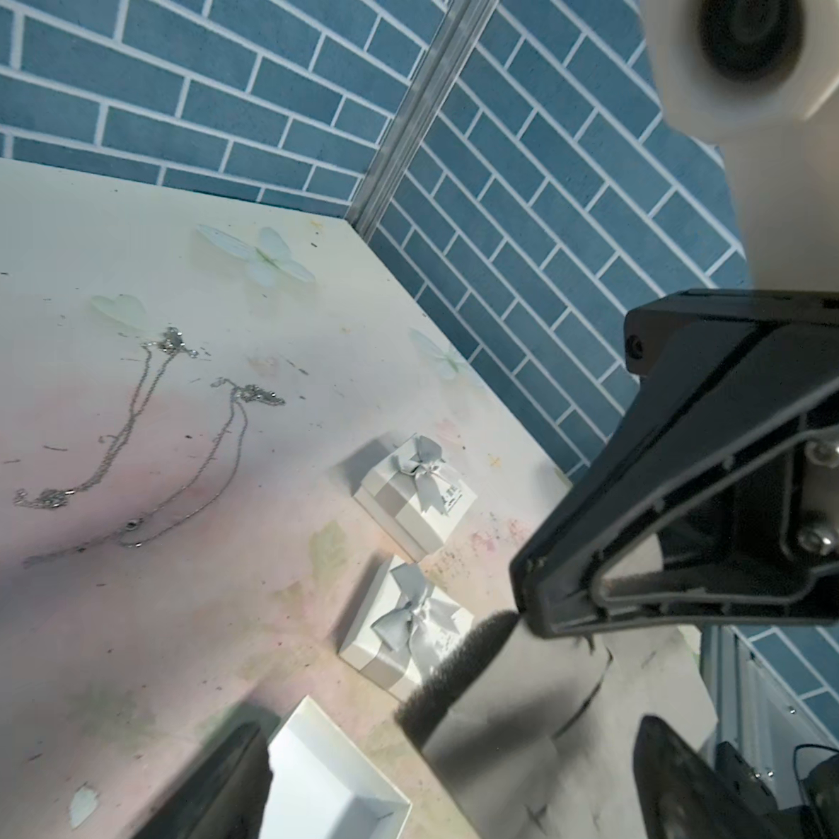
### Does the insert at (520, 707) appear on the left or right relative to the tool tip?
Right.

